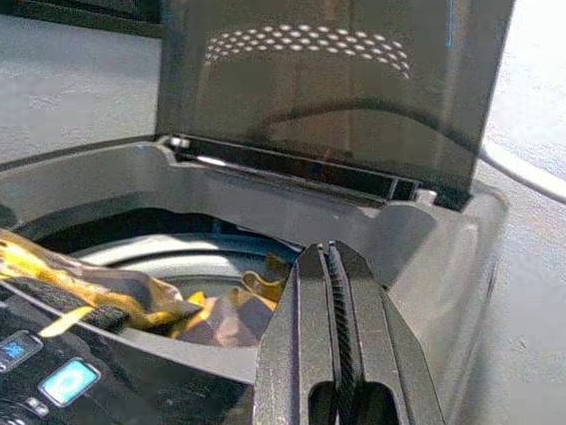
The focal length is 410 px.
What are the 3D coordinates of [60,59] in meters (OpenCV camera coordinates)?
(-0.336, -0.231, 0.604)

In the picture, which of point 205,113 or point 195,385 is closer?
point 195,385

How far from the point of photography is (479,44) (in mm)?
347

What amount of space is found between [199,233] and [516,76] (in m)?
0.434

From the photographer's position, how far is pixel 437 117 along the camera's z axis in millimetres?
374

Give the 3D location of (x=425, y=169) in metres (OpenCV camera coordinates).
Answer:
(0.138, -0.042, 0.390)

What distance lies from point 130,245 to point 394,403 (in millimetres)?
504

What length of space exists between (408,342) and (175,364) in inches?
4.44

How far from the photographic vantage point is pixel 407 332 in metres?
0.077

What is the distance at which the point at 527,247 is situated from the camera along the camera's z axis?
0.493 meters

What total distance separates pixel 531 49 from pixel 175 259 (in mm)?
494

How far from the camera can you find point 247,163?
484 mm

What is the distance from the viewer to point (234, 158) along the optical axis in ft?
1.618

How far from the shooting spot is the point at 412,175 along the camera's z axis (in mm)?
395

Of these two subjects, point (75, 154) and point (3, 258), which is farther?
point (75, 154)

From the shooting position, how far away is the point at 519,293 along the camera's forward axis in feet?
1.665

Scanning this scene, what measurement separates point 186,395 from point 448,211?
26.9cm

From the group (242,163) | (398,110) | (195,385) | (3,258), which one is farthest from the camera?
(242,163)

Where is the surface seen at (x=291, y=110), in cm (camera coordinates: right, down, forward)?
(0.9, -11.6, 45.7)

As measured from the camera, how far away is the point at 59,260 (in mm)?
244

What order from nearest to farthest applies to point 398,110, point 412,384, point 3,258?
point 412,384 → point 3,258 → point 398,110

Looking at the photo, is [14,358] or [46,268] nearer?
[14,358]

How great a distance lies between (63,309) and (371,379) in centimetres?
16.1
